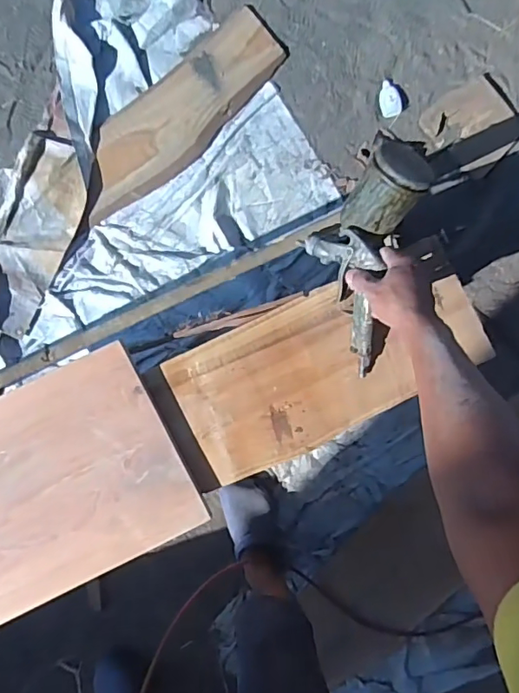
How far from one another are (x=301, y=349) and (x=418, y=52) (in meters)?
0.833

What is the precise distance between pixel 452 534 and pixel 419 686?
1.077 meters

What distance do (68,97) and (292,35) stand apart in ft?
1.633

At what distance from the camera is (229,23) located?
3.696 ft

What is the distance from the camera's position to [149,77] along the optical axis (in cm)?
112.8

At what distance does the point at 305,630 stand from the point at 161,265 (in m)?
0.760

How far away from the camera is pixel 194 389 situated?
74.1cm

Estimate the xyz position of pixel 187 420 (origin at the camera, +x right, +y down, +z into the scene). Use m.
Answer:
(-0.101, 0.105, 0.742)

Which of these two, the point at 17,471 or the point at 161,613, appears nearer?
the point at 17,471

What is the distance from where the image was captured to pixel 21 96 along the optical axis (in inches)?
43.33

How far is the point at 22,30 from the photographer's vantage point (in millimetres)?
1086

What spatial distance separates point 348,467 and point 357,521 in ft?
0.420

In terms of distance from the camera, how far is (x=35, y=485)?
719mm

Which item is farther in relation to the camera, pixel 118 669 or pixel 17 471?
pixel 118 669

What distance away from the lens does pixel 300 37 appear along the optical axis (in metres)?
1.147

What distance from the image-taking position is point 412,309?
0.574 metres

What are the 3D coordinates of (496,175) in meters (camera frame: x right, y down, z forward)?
(0.541, -0.390, 1.201)

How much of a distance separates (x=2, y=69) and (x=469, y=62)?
1.012m

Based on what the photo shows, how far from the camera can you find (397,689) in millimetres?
1244

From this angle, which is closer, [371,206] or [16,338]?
[371,206]

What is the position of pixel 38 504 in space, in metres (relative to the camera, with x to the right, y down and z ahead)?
(-0.303, 0.216, 0.721)
